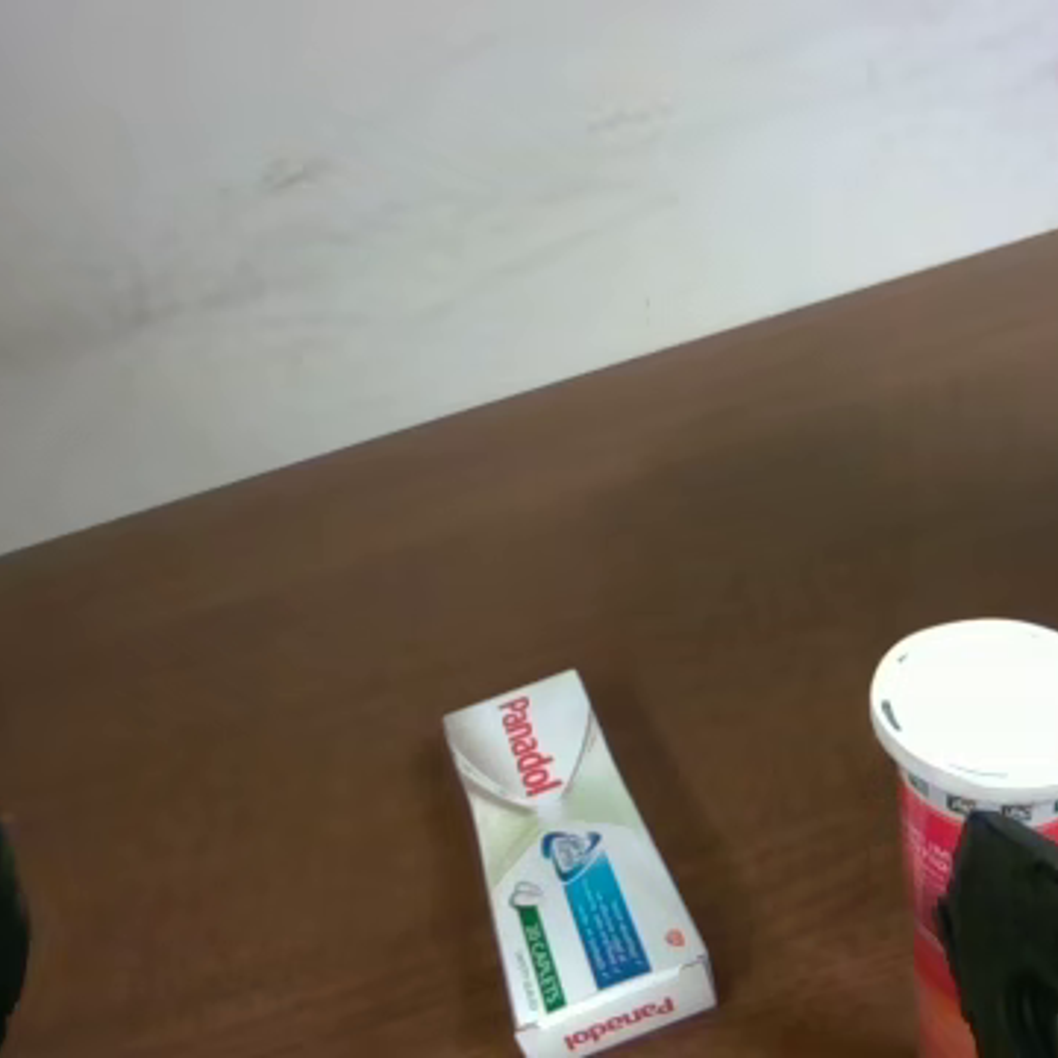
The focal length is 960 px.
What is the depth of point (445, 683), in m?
0.398
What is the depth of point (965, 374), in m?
0.489
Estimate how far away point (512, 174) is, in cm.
56.3
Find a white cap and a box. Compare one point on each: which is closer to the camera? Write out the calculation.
White cap: at (997, 695), depth ~ 14.3 cm
Box: at (598, 938), depth ~ 24.7 cm
Depths: 14.3 < 24.7
Closer to the camera: white cap
